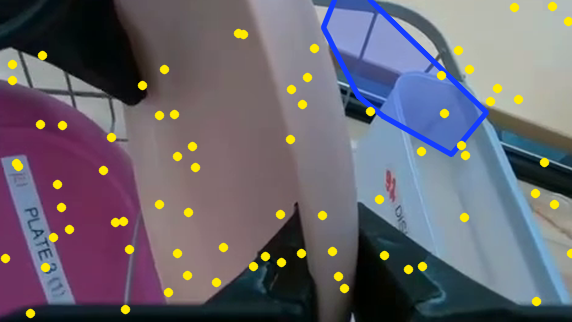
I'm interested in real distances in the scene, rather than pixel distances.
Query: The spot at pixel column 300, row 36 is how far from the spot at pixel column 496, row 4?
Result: 24.4 inches
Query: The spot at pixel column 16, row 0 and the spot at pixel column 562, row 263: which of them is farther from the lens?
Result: the spot at pixel column 562, row 263
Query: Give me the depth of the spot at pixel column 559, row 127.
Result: 17.8 inches
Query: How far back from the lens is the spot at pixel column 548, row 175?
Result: 16.2 inches
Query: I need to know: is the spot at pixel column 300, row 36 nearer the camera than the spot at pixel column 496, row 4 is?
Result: yes
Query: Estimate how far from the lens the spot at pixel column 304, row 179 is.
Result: 2.7 inches
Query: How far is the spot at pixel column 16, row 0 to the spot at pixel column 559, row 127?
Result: 20.5 inches
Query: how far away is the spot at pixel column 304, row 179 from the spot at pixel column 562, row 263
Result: 15.6 inches
